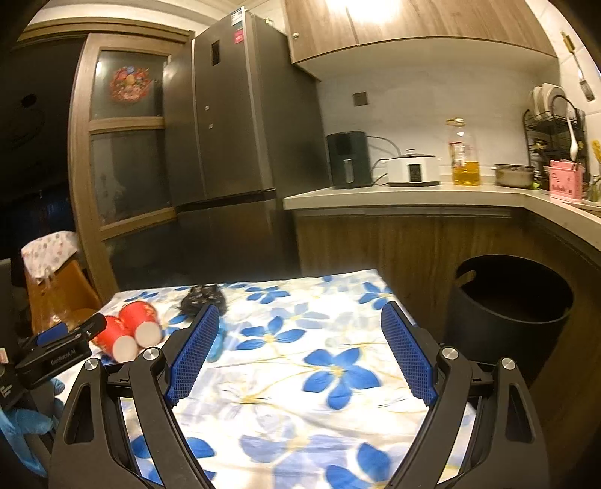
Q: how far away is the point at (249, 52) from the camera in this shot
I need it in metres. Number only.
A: 0.721
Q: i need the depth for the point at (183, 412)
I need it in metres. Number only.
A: 0.195
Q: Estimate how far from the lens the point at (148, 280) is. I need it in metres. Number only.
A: 1.176
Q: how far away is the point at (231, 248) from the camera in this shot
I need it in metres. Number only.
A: 1.078
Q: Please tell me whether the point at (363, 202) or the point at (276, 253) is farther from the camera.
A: point at (276, 253)
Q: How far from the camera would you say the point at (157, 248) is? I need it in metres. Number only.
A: 1.227
